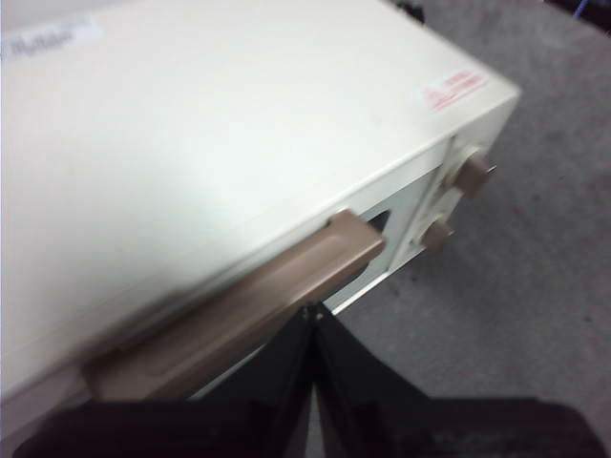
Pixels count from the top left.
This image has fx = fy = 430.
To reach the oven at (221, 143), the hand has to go left.
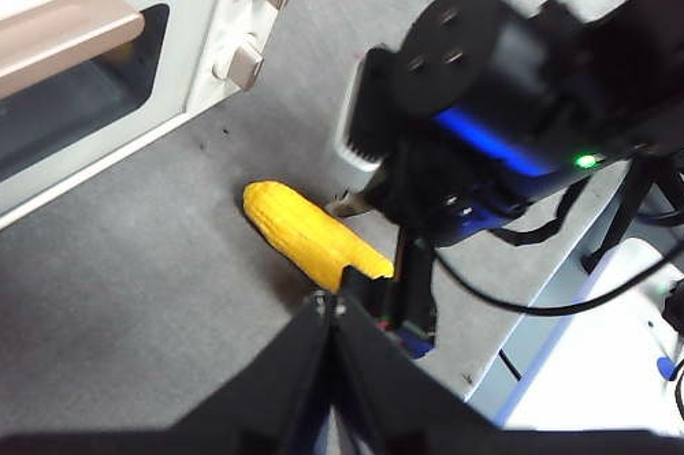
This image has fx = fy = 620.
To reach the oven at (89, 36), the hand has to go left.
